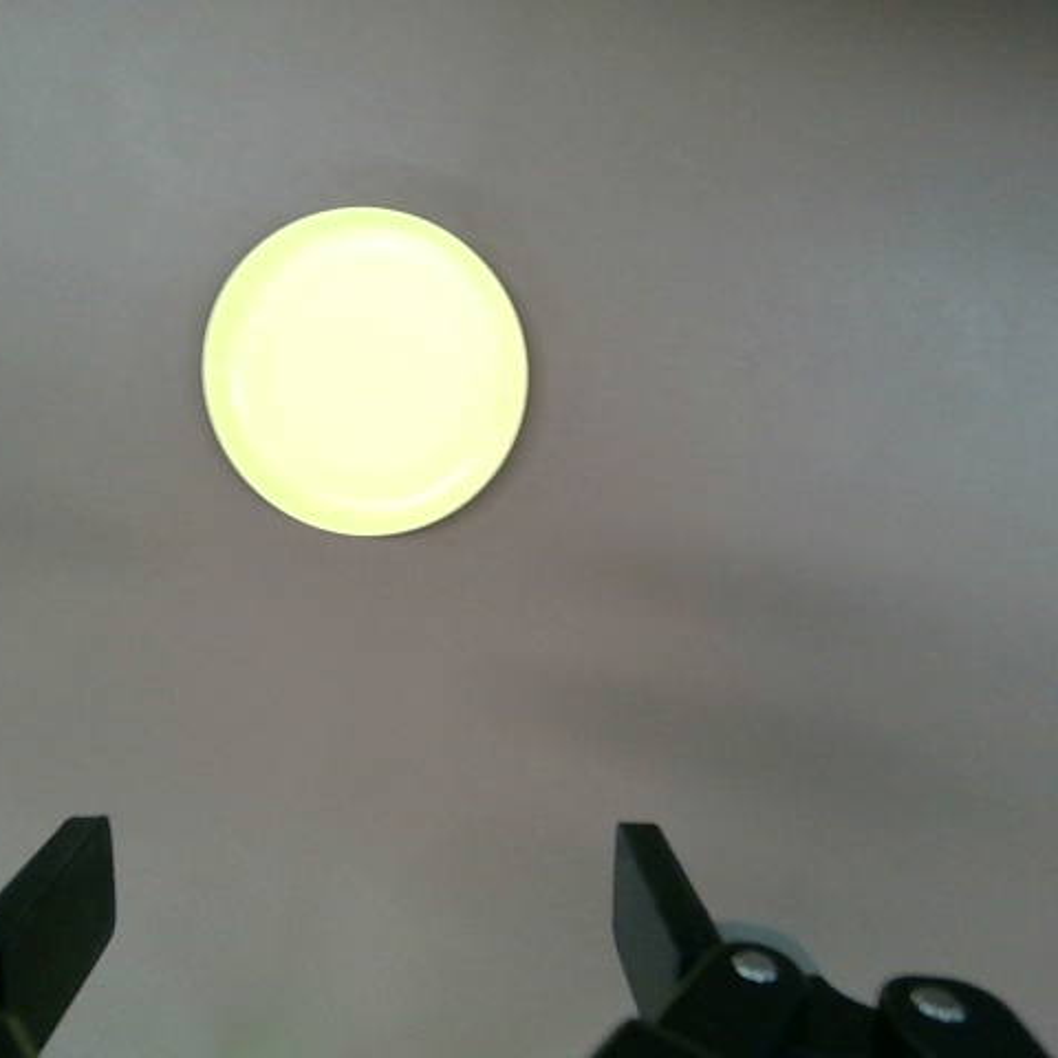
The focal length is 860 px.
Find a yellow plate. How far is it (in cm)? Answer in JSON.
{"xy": [364, 364], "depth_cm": 49.9}
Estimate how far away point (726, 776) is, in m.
0.540
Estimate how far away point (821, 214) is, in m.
0.468
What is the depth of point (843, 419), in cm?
49.1
